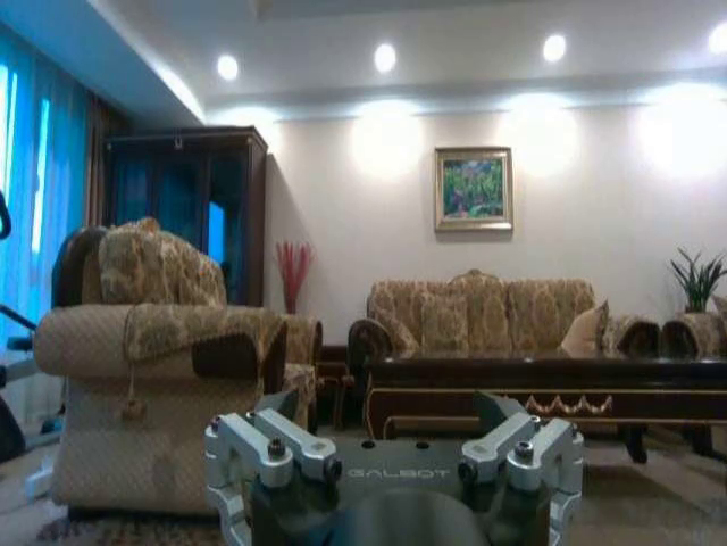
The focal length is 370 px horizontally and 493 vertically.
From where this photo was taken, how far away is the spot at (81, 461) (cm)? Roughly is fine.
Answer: Approximately 151cm.
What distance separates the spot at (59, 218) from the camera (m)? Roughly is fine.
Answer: Depth: 3.38m.
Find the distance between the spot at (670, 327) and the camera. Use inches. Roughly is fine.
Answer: About 98in from the camera.
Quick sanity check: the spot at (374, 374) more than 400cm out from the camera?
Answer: no
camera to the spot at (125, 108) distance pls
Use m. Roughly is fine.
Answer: It's about 3.79m away.
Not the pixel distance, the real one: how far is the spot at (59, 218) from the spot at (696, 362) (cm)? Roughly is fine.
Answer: Somewhere around 467cm.
